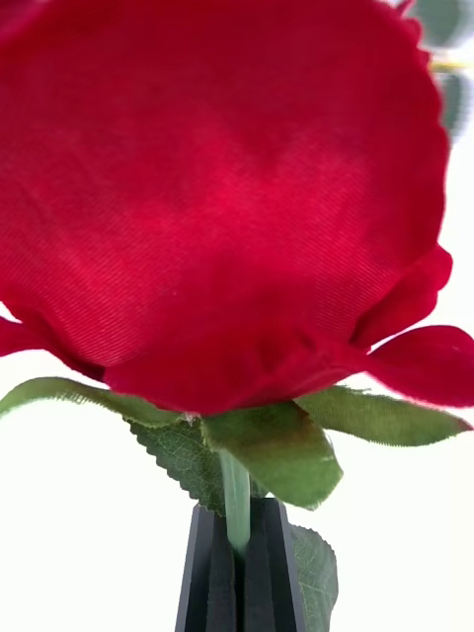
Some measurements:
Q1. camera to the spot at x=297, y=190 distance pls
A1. 0.077 m

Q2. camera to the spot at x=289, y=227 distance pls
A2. 0.077 m

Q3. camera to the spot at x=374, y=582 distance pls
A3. 0.194 m

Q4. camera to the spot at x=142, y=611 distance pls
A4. 0.183 m

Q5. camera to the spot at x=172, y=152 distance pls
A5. 0.073 m

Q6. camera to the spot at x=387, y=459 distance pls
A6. 0.192 m

